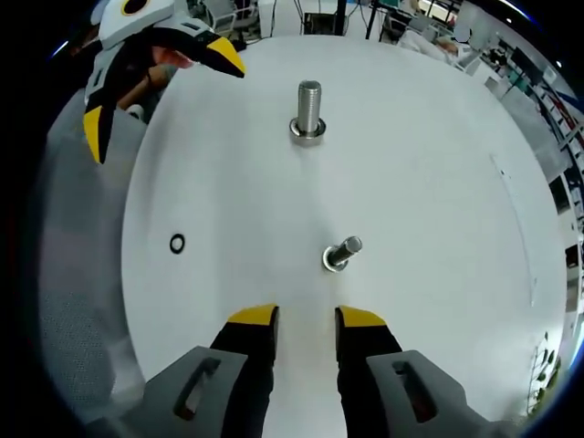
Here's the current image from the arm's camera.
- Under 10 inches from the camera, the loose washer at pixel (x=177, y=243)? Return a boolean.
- True
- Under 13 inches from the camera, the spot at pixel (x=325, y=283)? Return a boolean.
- True
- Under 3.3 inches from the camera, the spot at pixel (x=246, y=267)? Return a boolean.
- False
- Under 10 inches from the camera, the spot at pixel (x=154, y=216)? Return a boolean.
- True
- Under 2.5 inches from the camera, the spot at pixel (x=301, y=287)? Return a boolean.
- False
